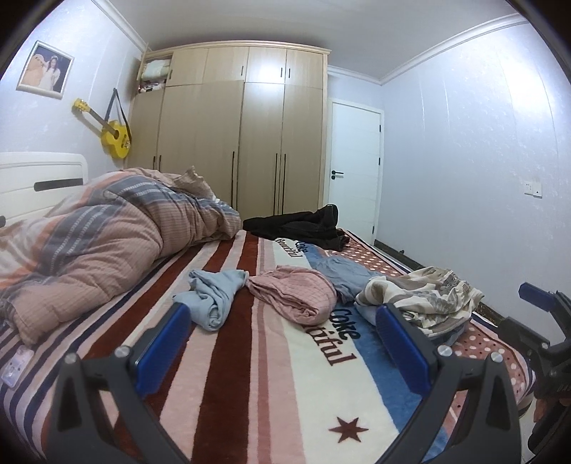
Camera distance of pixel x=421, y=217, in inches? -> The camera is 81.7 in from pixel x=421, y=217.
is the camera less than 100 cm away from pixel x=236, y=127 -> no
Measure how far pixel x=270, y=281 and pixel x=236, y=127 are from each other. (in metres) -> Looks like 1.830 m.
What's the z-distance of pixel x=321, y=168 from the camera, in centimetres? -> The depth is 214.8 cm.
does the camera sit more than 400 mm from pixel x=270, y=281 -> yes
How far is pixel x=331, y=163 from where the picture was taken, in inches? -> 106.0 in or so.
